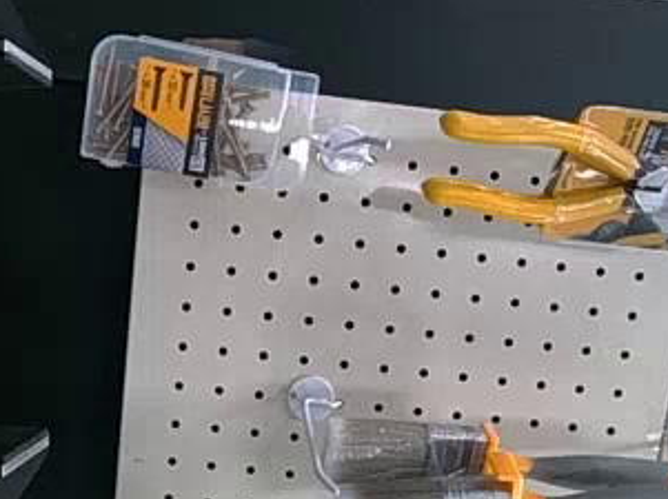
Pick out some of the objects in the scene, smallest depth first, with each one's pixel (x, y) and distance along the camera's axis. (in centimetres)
1. metal pegboard hook: [342, 149]; 33.5 cm
2. metal pegboard hook: [311, 398]; 34.9 cm

